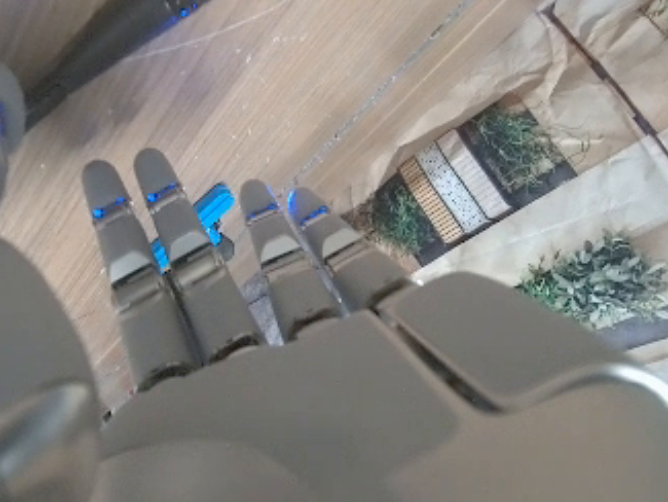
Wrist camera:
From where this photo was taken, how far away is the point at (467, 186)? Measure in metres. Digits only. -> 0.659
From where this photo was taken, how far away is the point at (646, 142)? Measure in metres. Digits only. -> 0.580
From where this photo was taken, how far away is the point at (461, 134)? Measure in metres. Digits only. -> 0.653
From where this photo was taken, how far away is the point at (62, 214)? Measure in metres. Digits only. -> 0.200
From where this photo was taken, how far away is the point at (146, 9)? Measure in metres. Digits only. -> 0.125
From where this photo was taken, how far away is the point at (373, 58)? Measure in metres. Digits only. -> 0.335
